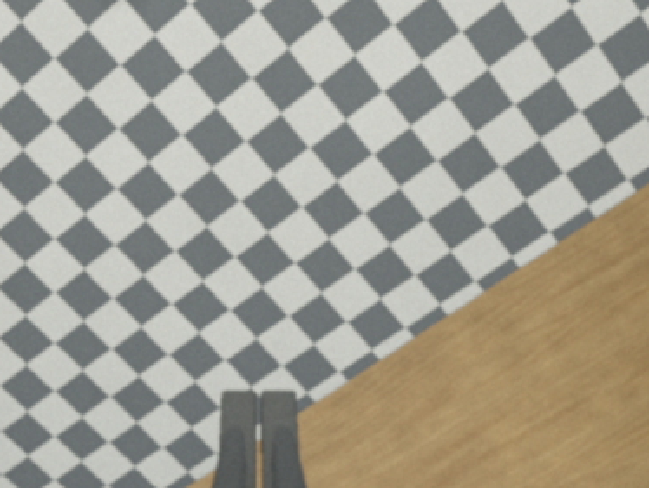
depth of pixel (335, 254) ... 14.7 inches
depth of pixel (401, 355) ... 52.3 inches
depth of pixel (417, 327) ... 15.5 inches
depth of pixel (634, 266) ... 50.3 inches
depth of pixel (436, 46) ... 13.1 inches
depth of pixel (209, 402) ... 16.0 inches
